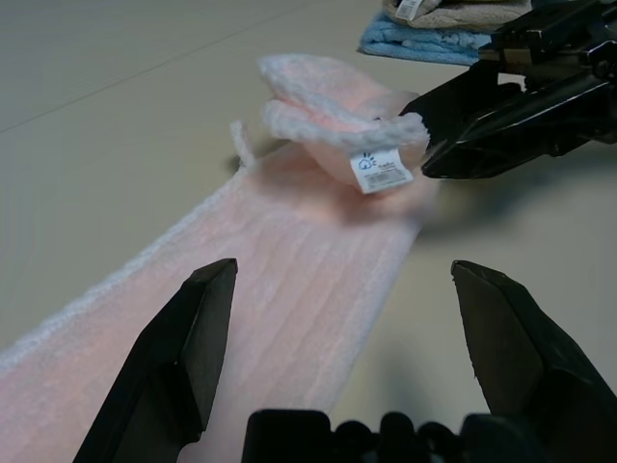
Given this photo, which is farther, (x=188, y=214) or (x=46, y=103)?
(x=46, y=103)

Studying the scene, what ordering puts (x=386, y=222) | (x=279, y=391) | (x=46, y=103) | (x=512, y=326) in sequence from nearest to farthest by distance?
(x=512, y=326)
(x=279, y=391)
(x=386, y=222)
(x=46, y=103)

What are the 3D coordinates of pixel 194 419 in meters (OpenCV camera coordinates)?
(-0.026, 0.042, 0.086)

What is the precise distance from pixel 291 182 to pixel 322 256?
6.5cm

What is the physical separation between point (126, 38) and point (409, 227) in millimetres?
502

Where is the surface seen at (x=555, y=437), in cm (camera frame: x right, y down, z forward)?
(4.8, 3.9, 7.3)

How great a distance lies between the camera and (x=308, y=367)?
0.18 m

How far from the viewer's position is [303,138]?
210 millimetres

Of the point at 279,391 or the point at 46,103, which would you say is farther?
the point at 46,103

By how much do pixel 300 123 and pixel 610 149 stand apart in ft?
0.88

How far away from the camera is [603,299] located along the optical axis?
0.675 ft

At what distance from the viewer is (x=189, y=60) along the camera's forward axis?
18.02 inches

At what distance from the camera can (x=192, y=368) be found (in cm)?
8.3

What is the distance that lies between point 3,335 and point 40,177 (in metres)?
0.14

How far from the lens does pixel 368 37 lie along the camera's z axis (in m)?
0.44

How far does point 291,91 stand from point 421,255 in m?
0.12

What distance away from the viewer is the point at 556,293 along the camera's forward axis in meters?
0.21

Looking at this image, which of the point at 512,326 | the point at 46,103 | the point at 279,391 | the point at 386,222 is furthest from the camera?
the point at 46,103

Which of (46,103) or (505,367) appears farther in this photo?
(46,103)

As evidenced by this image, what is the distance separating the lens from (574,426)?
7.1cm

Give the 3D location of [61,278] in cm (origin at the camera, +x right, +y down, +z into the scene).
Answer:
(-14.5, 2.5, 22.0)

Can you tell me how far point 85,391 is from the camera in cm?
17.0

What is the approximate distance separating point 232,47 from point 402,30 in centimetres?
21.2
